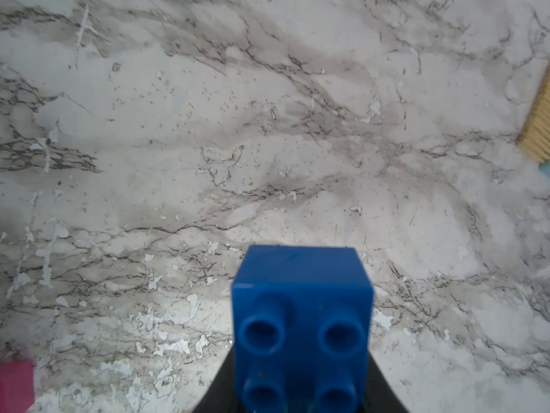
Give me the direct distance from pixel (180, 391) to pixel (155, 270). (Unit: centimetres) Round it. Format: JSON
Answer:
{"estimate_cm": 10}
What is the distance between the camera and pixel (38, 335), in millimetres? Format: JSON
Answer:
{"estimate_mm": 184}
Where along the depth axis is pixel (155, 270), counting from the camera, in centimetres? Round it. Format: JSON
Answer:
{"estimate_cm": 19}
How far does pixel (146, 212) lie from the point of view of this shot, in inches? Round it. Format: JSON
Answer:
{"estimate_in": 7}
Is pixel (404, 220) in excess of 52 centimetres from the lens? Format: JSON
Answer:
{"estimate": false}
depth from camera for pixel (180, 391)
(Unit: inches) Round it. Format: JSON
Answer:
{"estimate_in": 8}
